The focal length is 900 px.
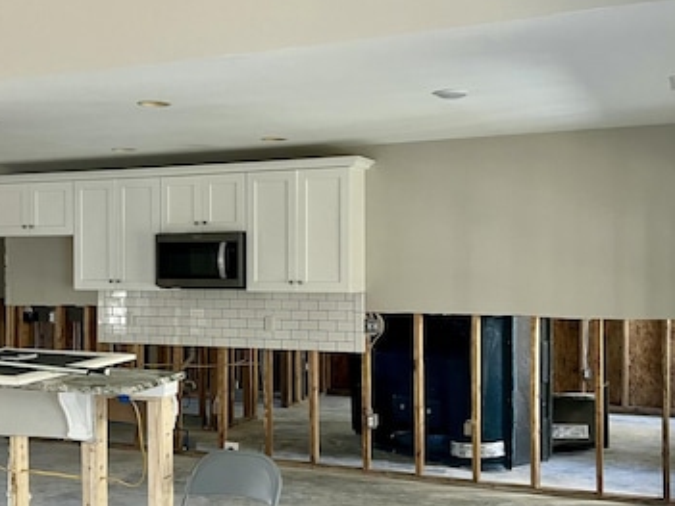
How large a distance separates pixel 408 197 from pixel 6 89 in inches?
121

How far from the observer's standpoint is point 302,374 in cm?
924

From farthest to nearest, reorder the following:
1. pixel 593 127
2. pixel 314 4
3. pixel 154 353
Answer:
pixel 154 353
pixel 593 127
pixel 314 4

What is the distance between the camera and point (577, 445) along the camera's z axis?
726 cm

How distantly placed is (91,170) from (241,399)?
3064 millimetres

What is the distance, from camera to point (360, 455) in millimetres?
6928

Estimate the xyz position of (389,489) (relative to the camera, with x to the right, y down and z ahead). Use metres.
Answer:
(0.34, 1.58, 6.03)

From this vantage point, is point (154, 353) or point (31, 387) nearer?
point (31, 387)

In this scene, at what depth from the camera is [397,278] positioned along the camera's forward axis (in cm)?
639

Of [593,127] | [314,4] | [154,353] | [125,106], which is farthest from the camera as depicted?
[154,353]

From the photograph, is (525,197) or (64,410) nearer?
(64,410)

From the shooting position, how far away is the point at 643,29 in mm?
3325

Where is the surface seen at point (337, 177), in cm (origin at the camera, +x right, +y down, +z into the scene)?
(-1, -51, 611)

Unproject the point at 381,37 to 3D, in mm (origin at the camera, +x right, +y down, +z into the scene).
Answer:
(155, -782, 3307)

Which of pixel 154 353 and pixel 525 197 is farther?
pixel 154 353

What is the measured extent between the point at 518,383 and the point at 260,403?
3223mm

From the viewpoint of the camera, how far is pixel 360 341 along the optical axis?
6450 millimetres

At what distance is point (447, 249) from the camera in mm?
6269

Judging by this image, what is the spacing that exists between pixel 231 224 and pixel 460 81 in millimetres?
2539

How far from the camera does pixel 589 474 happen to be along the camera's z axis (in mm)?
6486

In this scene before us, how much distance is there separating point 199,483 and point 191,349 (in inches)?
170

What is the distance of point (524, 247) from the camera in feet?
20.0

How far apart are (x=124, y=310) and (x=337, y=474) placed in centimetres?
211
